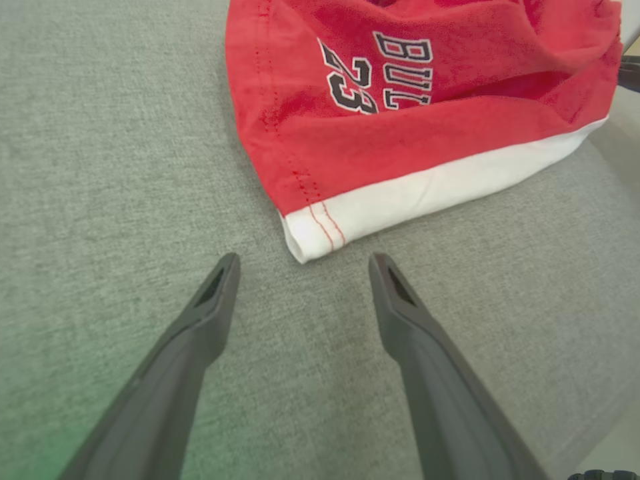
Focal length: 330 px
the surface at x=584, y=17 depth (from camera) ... 18.1 cm.
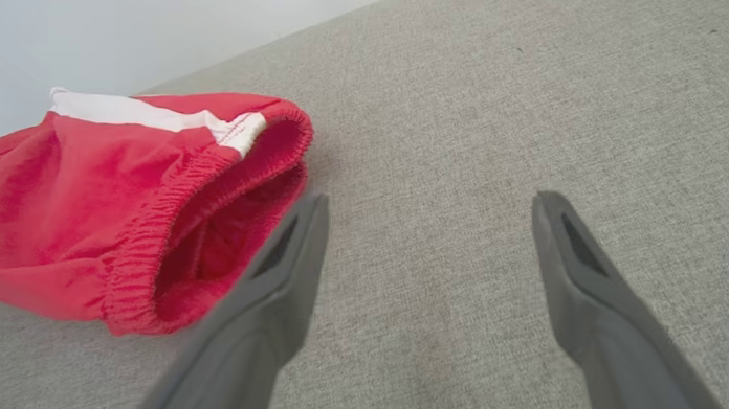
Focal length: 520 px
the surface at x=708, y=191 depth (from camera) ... 15.5 cm.
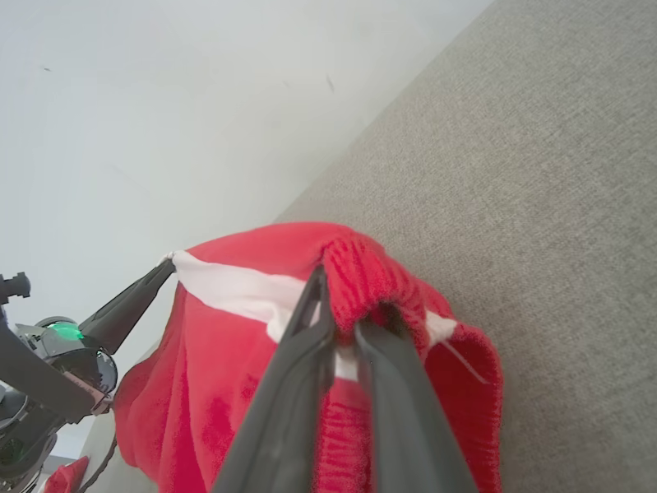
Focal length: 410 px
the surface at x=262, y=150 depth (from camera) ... 47.5 cm.
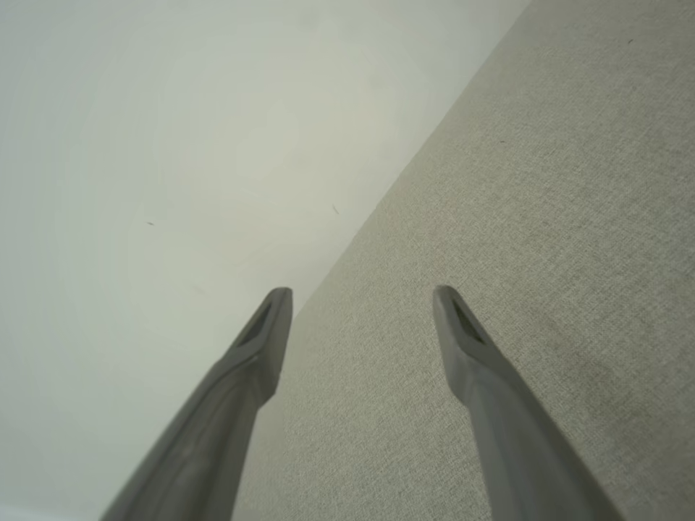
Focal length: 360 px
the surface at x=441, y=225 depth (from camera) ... 25.7 cm.
